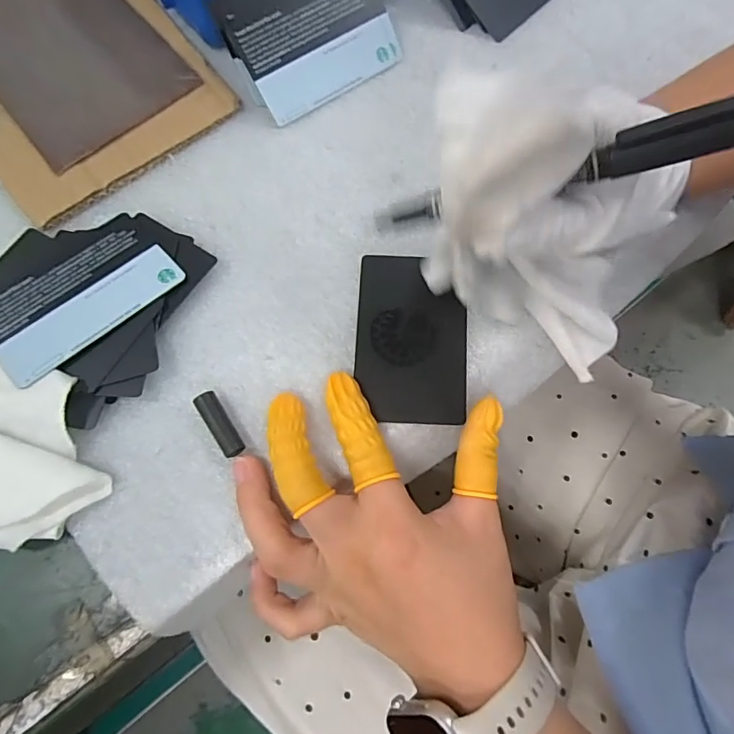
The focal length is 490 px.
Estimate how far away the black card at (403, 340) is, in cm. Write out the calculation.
Edges: (409, 256), (409, 424)
Actual size ≈ 8.2 cm
Size in the image = 424 - 256 = 168 px
Distance from the camera = focal length · actual size / size in the image = 490 · 8.2 / 168 = 23.9 cm
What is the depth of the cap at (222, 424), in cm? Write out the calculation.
Edges: (201, 393), (238, 455)
Actual size ≈ 3.2 cm
Size in the image = √((238 - 201)² + (455 - 393)²) = 72 px
Distance from the camera = focal length · actual size / size in the image = 490 · 3.2 / 72 = 21.8 cm
